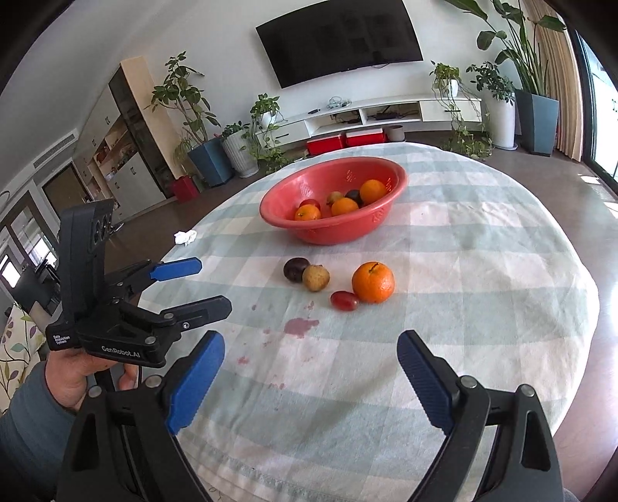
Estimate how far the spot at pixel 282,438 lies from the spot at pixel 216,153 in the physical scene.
~8.8 ft
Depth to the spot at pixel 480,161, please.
~4.0 ft
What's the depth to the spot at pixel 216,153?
~7.3 ft
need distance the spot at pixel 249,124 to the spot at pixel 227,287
~7.9 ft
